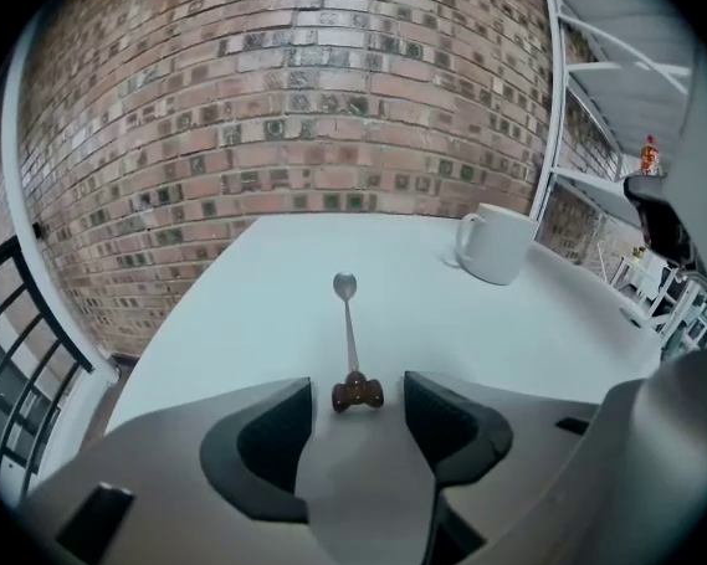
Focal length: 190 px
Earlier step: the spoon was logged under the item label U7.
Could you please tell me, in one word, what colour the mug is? White
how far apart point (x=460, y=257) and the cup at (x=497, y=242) 2.2 inches
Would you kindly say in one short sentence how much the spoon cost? I can't tell the spoon's price from the photo.
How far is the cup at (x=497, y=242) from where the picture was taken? 7.4 inches
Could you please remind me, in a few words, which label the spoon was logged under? Label U7
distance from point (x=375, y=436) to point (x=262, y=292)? 6.5 inches
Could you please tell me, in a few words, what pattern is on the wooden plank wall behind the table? The wall is brick, not wooden planks.
